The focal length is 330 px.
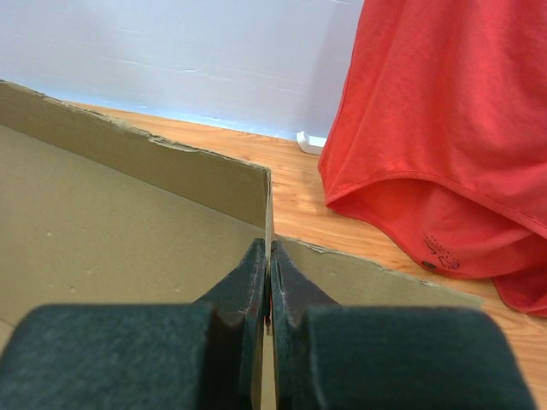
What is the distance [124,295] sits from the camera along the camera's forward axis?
0.23m

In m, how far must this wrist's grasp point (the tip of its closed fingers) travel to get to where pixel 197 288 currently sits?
0.09

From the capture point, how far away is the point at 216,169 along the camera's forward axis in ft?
0.54

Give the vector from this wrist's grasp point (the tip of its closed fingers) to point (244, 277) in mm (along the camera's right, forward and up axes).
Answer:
(-2, -50, -3)

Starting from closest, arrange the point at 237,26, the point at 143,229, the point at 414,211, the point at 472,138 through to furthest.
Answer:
the point at 143,229 < the point at 472,138 < the point at 414,211 < the point at 237,26

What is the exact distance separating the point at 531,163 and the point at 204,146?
1.467 ft

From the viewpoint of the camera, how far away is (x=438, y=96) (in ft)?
1.09

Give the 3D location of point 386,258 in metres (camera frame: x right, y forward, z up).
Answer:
(0.150, 0.431, -0.072)

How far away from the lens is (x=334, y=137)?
16.88 inches

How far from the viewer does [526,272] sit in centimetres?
37.9

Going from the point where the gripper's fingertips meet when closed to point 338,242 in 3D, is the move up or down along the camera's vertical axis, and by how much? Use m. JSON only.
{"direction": "down", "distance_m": 0.032}

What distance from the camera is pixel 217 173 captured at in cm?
16.7

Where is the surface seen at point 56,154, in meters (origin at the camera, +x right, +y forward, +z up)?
(-0.143, 0.220, 0.033)

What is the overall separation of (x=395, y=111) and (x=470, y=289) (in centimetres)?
24.2

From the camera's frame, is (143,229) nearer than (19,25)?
Yes

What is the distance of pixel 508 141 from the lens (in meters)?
0.30

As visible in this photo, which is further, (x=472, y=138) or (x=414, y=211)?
(x=414, y=211)

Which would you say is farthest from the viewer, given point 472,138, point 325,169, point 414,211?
point 325,169

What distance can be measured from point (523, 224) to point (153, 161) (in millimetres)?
336

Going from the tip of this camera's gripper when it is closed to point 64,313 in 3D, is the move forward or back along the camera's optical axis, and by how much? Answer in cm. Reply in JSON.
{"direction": "back", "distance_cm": 11.6}

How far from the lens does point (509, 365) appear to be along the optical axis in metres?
0.03

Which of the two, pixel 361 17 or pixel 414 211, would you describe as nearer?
pixel 361 17

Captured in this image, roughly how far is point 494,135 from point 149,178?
1.004 feet

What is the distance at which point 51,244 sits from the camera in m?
0.23

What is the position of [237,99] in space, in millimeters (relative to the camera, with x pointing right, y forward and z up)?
(-63, 614, 191)

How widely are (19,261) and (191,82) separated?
0.44m
